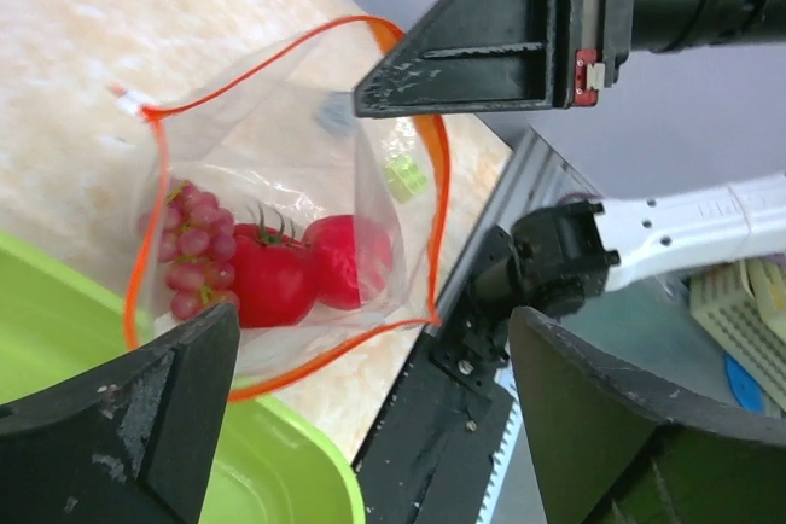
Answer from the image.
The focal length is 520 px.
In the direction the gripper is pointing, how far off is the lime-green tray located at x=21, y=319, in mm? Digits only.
90
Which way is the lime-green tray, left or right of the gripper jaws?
left
